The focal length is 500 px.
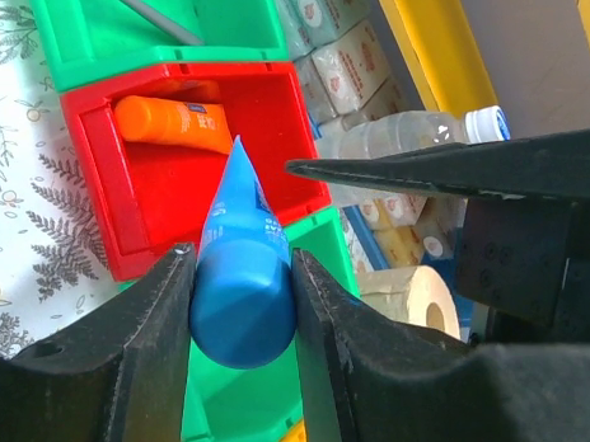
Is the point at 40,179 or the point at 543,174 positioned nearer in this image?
the point at 543,174

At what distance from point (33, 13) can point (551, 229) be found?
0.293 meters

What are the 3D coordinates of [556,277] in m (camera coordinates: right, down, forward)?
(0.081, 0.018, 0.164)

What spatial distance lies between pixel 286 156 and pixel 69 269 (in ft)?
0.626

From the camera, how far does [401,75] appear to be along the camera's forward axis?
1.973 feet

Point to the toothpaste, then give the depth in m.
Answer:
(239, 274), 0.127 m

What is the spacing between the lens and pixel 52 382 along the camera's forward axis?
0.031 meters

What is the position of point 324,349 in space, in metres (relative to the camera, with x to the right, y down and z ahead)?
(0.004, 0.019, 0.076)

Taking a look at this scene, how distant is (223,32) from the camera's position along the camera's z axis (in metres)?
0.413

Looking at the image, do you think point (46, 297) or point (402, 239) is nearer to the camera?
point (46, 297)

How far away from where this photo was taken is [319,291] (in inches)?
4.29

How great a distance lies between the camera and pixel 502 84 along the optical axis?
2.063 feet

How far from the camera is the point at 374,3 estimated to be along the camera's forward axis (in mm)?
584

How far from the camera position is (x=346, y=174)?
0.168 meters

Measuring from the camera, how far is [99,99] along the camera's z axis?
0.285 meters

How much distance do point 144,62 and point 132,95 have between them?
0.070 ft

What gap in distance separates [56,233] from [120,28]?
0.165 meters

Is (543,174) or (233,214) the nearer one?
(543,174)
